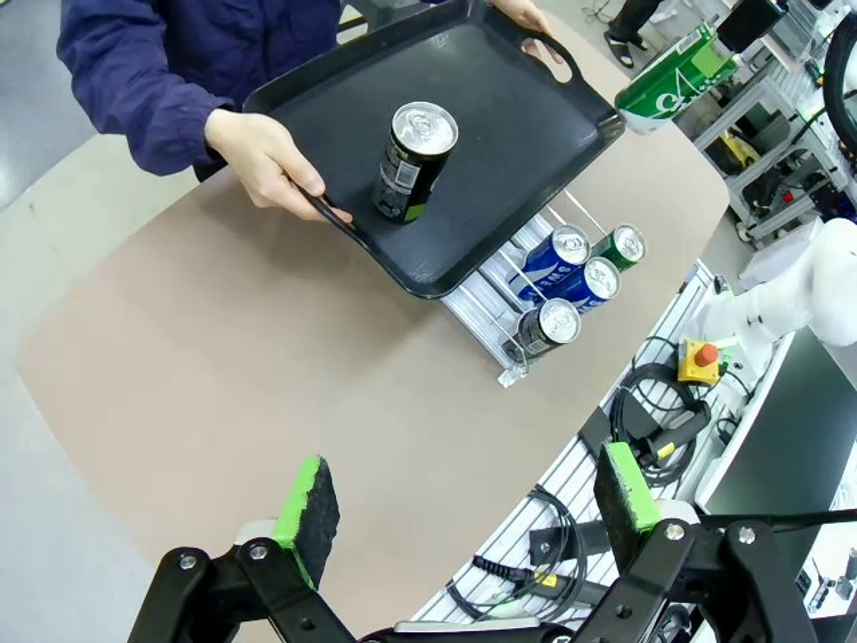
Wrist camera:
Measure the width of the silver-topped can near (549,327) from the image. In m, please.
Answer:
About 0.048 m.
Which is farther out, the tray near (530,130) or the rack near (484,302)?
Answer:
The rack.
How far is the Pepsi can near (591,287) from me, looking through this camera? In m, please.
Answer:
About 0.529 m.
